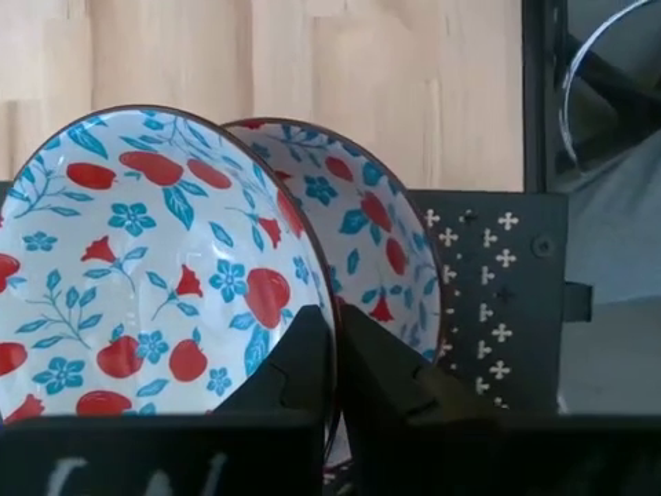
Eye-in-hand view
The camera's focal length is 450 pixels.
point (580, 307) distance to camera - 32.5 cm
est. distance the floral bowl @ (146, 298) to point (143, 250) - 1.6 cm
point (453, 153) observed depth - 33.7 cm
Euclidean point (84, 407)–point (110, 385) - 1.0 cm
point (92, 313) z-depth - 13.7 cm
